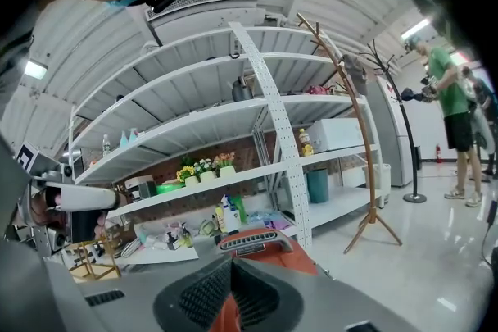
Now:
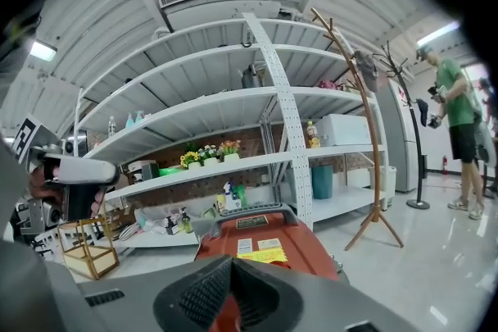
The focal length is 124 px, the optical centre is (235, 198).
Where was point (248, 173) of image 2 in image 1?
[244, 182]
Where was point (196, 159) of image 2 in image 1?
[192, 173]
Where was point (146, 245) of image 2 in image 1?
[148, 262]
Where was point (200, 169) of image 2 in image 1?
[197, 185]
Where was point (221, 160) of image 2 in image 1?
[217, 173]
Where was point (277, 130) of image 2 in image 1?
[270, 137]
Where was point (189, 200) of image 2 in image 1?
[188, 212]
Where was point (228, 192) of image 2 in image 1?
[225, 204]
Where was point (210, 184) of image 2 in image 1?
[207, 196]
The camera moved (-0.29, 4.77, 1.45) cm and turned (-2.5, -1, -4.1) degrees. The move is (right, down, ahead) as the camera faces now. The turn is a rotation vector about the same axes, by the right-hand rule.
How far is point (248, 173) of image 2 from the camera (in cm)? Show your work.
Match in image 1: (244, 182)
Lens distortion: small
Without the rotation = (244, 182) rotated by (2.5, 1, 4.1) degrees = (248, 177)
Disparity in y = 177 − 173 = 4 px, too small to triangulate
Estimated depth ≈ 136.5 cm
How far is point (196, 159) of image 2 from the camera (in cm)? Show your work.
Match in image 1: (192, 173)
Lens distortion: small
Without the rotation = (192, 173) rotated by (2.5, 1, 4.1) degrees = (196, 165)
Disparity in y = 165 − 159 = 6 px, too small to triangulate
Estimated depth ≈ 95.5 cm
